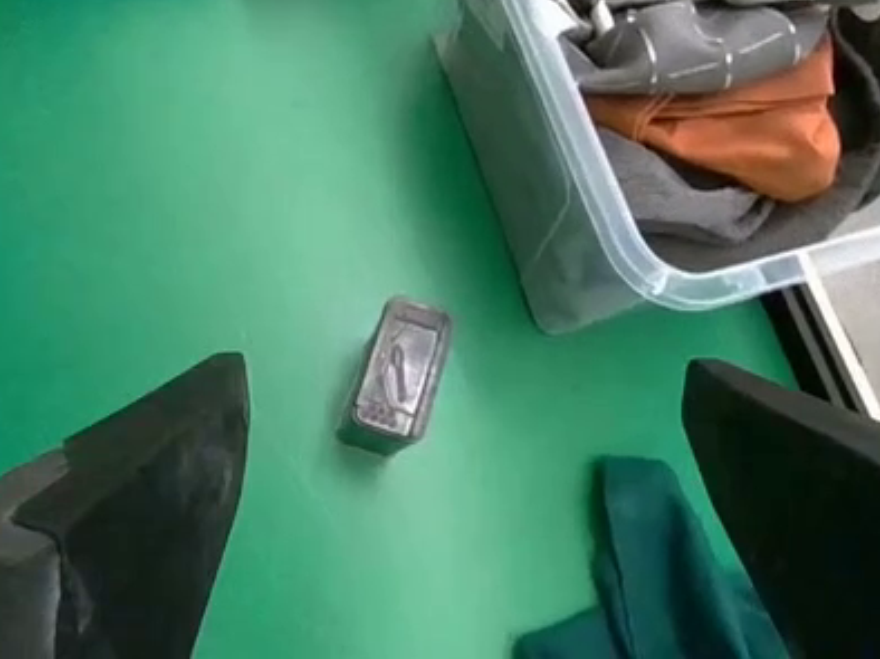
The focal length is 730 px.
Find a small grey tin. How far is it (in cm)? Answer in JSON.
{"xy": [396, 376], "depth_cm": 29.8}
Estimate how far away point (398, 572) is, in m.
0.352
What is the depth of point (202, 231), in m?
0.393
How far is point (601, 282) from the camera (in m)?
0.318
